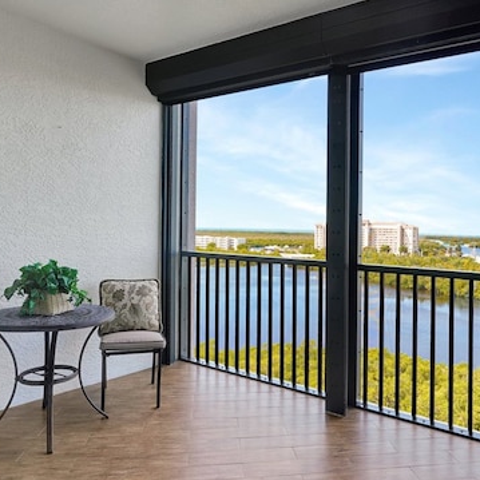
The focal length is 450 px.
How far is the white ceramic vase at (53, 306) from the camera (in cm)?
265.8
